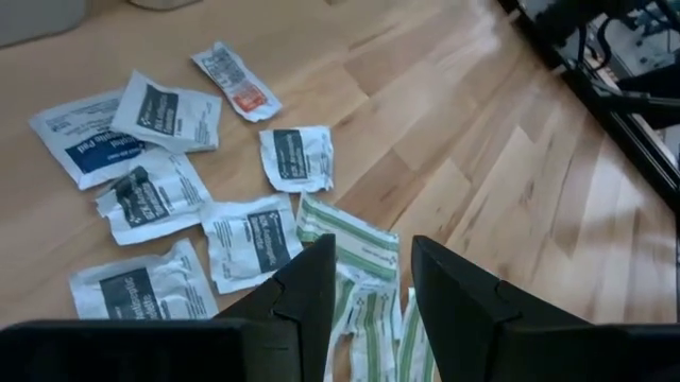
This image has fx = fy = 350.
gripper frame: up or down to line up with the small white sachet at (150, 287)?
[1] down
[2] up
[1] down
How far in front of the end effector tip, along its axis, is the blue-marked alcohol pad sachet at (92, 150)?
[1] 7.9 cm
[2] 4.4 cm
[1] 7.9 cm
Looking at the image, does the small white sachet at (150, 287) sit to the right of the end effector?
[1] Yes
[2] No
[2] No
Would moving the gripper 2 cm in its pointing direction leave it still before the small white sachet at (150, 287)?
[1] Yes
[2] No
[1] Yes
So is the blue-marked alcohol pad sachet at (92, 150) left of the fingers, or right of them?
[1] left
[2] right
[1] left
